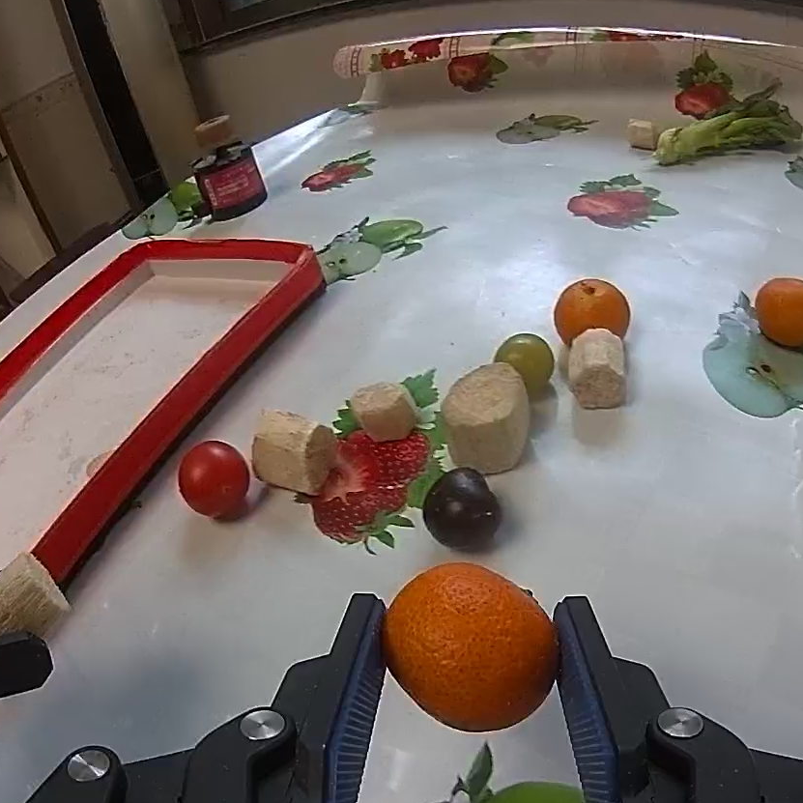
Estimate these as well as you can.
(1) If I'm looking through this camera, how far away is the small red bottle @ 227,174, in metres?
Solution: 0.449 metres.
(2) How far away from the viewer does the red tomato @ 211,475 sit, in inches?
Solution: 8.9 inches.
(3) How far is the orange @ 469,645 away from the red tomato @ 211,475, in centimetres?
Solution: 16.1 centimetres.
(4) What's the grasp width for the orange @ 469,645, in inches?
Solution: 1.4 inches.
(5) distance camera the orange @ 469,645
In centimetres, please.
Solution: 10.5 centimetres.
